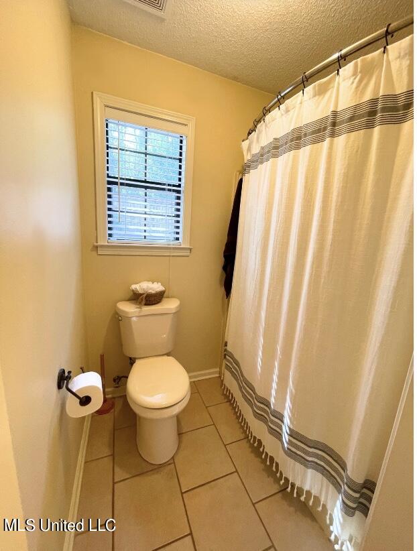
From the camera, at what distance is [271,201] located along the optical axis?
4.00ft

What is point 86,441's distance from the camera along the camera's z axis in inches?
52.1

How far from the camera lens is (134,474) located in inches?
46.6

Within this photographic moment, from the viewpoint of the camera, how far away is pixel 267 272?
123 cm

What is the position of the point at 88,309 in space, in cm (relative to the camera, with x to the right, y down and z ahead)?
(-89, 25, 155)

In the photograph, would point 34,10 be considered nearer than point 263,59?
Yes

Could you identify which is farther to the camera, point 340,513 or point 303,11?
point 303,11

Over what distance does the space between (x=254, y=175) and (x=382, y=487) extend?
1555mm

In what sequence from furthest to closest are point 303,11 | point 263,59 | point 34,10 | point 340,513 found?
1. point 263,59
2. point 303,11
3. point 340,513
4. point 34,10

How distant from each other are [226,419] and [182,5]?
8.28 ft

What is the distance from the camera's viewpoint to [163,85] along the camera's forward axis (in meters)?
1.43

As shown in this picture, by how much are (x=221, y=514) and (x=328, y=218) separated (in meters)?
1.50

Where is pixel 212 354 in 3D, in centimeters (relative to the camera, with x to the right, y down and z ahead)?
(4, 76, 201)

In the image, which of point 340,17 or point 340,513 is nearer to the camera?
point 340,513

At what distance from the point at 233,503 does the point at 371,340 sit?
110 centimetres

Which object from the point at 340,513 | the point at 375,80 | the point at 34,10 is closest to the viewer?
the point at 34,10

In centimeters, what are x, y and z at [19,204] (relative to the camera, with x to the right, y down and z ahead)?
(-46, -17, 50)

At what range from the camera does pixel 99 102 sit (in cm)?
131

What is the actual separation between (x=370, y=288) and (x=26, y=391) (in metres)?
1.10

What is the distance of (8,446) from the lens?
1.35 ft

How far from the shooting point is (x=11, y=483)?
0.42 metres

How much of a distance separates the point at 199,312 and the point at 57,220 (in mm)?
1282

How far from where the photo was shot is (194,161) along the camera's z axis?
159 centimetres
